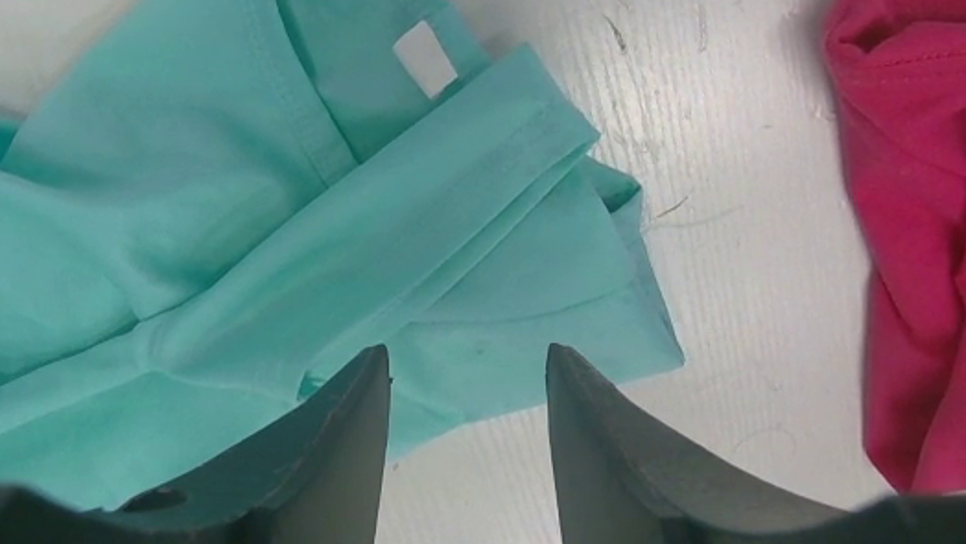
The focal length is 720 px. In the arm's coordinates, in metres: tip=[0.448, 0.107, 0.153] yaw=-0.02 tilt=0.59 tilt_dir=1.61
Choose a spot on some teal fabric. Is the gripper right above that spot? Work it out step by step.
Teal fabric: at (128, 275)
Spot straight below the gripper: (485, 230)
Gap right in the image: about -0.136 m
Gap up in the image: about -0.018 m
Image right, in the arm's axes = (cos(yaw), sin(yaw)) = (cos(-0.02), sin(-0.02)) = (1.000, -0.020)
Image up, in the arm's axes = (-sin(yaw), cos(yaw)) = (0.020, 1.000)
Move = gap right * image right + gap up * image up = -0.136 * (1.000, -0.020) + (-0.018) * (0.020, 1.000) = (-0.136, -0.015) m
Target = tip + move = (0.448, 0.107) + (-0.136, -0.015) = (0.312, 0.092) m
Length of the move = sqrt((-0.136)^2 + (-0.015)^2) = 0.137 m
Lined up (within 0.02 m)? 0.137 >= 0.02, so no
